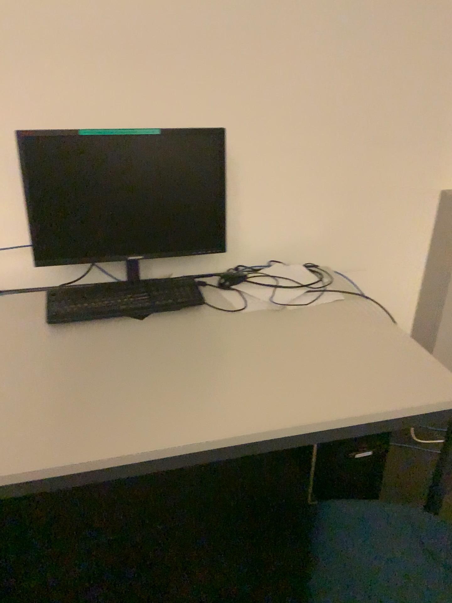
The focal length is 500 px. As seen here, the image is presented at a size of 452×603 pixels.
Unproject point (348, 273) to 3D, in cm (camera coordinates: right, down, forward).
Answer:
(50, -9, 203)

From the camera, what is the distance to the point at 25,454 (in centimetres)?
96

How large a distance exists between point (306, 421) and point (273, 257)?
0.93m

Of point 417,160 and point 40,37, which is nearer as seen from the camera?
point 40,37

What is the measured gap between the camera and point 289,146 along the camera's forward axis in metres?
1.73

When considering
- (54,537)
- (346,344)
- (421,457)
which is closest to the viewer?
(346,344)

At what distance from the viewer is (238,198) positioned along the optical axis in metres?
1.77

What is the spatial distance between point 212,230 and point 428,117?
3.15ft

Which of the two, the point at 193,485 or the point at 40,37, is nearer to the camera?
the point at 40,37

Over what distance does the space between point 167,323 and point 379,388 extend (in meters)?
0.61

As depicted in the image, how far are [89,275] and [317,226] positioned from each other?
0.86 m

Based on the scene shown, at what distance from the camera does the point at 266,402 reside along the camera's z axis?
1.12 metres

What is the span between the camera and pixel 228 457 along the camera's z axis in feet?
3.42

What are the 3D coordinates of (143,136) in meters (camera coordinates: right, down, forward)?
(-0.22, -0.43, 1.37)

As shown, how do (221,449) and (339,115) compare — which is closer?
(221,449)

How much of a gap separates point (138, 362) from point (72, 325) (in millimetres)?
281

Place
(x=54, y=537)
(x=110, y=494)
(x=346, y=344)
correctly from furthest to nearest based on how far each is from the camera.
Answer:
(x=110, y=494) > (x=54, y=537) > (x=346, y=344)

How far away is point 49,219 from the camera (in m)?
1.36

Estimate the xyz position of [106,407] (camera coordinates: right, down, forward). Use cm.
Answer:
(-26, 24, 109)

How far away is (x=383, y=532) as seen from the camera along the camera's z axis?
3.43 feet

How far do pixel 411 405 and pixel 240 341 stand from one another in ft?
1.50

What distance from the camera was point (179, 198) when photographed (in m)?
1.44

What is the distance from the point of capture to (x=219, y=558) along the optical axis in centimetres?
157
